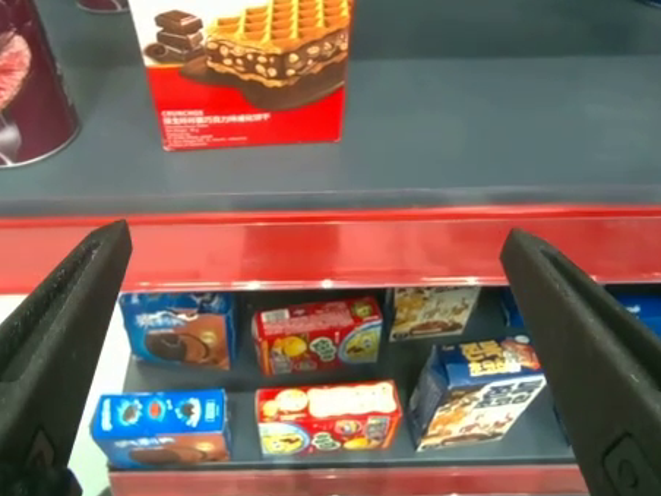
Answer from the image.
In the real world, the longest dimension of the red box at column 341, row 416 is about 14.6 centimeters.
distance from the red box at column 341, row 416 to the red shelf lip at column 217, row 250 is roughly 30.8 centimeters
